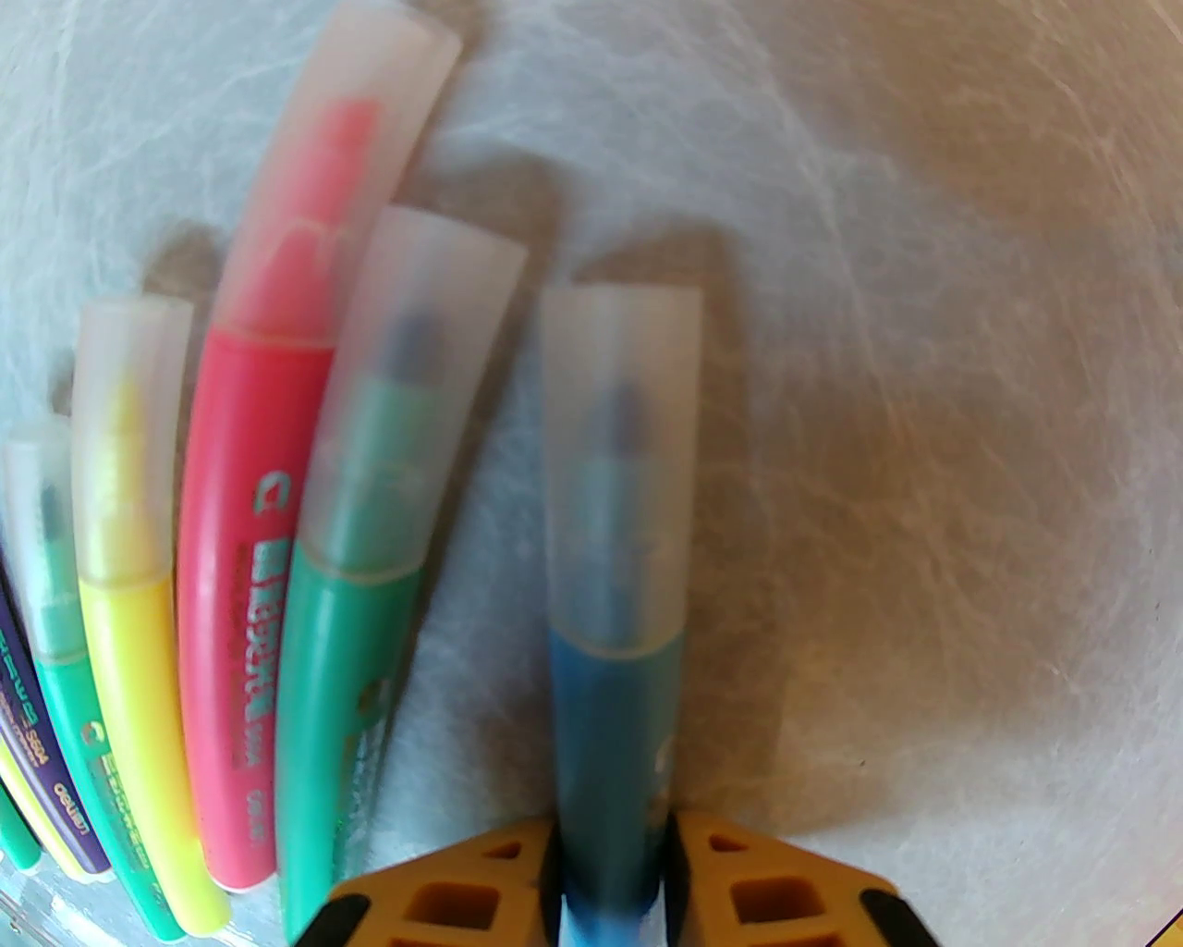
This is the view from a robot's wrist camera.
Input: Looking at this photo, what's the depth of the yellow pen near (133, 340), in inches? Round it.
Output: It's about 2 inches away.
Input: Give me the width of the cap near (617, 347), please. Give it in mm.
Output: Looks like 15 millimetres.
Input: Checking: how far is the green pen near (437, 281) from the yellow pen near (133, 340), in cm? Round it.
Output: The distance is about 4 centimetres.
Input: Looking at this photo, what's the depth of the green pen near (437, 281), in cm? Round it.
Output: I'd estimate 6 centimetres.
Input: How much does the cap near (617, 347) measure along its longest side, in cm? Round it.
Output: Probably 4 centimetres.
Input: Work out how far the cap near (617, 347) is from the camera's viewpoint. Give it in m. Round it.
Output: Somewhere near 0.06 metres.
